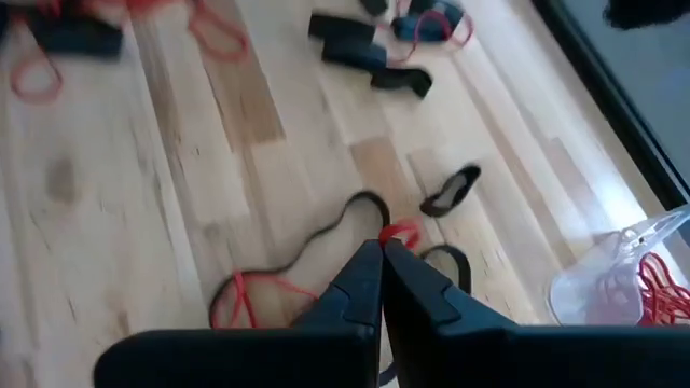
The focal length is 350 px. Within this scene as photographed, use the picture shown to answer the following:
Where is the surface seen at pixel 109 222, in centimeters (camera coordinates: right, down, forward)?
(-15.8, 1.9, 22.6)

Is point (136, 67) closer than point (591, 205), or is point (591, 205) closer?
point (136, 67)

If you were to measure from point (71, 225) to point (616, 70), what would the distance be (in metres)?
0.49

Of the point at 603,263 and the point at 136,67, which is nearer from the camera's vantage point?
the point at 136,67

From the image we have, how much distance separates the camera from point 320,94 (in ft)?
0.97

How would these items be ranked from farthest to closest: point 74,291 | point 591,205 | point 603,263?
1. point 591,205
2. point 603,263
3. point 74,291

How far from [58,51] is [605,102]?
485mm

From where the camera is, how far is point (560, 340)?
0.113 ft

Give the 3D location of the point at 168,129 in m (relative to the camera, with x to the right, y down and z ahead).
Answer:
(-0.135, -0.047, 0.256)

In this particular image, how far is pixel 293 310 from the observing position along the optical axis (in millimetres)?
231

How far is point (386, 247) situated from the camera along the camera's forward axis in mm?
97

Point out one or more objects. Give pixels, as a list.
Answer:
- red rubber band [401,232]

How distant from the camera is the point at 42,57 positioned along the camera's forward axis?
0.25 meters

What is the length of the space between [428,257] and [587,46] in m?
0.29

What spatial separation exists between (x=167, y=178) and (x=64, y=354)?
0.12 m

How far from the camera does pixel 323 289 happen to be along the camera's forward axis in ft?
0.79

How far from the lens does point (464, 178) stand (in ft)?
0.90

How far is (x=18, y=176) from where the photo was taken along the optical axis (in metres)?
0.22
